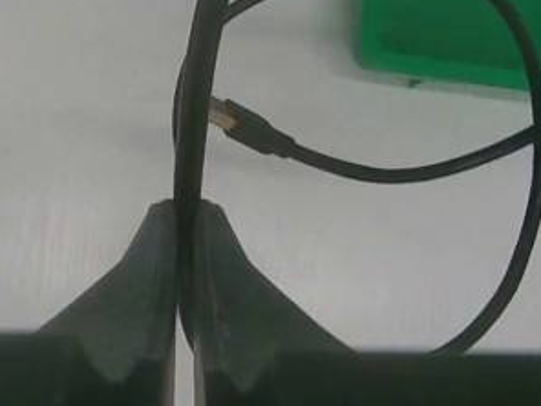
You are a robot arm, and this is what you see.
Give me the range from the camera to the spot at pixel (26, 224).
That's 45.7 centimetres.
Find the depth of the spot at pixel (291, 211).
Estimated at 49.4 centimetres.
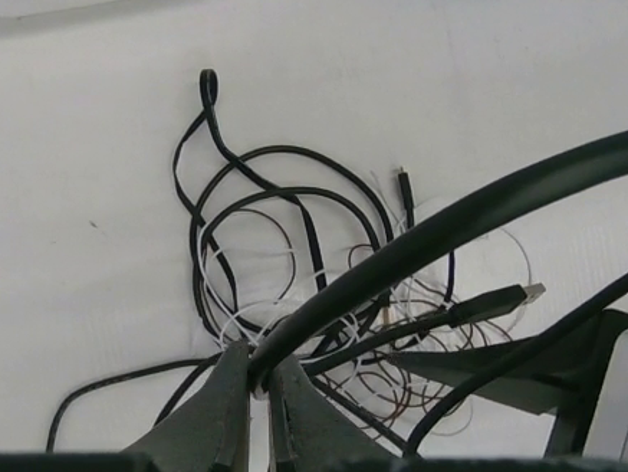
Give me the range from the camera to the spot at pixel (436, 154).
That's 46.0 centimetres.
Find the depth of the spot at pixel (157, 210).
Estimated at 43.1 centimetres.
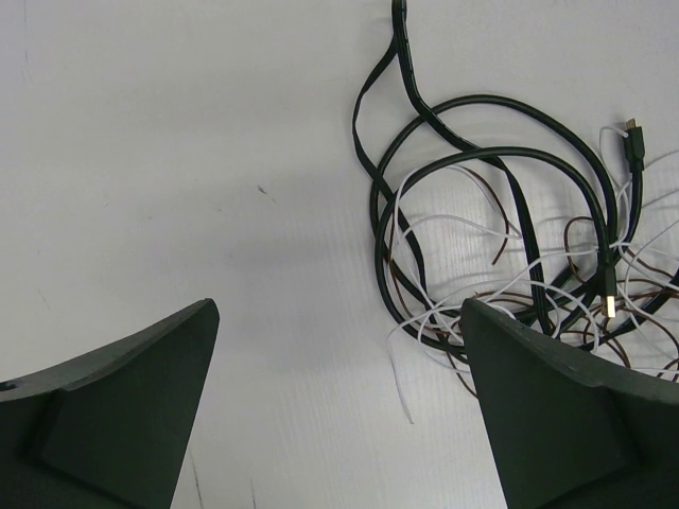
Give me the range from the camera to the spot at pixel (328, 181).
That's 28.3 centimetres.
Find the depth of the spot at pixel (376, 419).
Estimated at 29.2 centimetres.
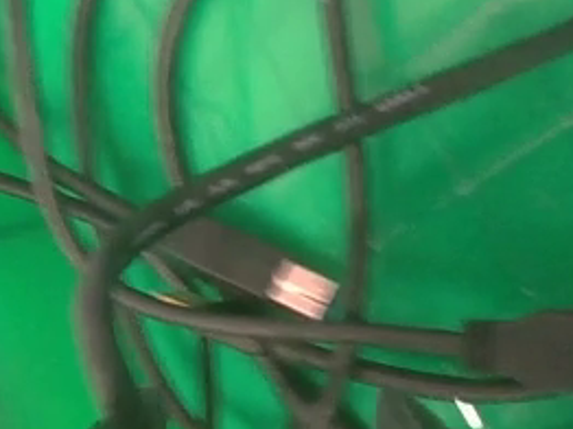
Give me the range from the camera to the spot at pixel (313, 1).
That's 20.2 centimetres.
Find the depth of the spot at pixel (372, 329).
Estimated at 18.1 centimetres.
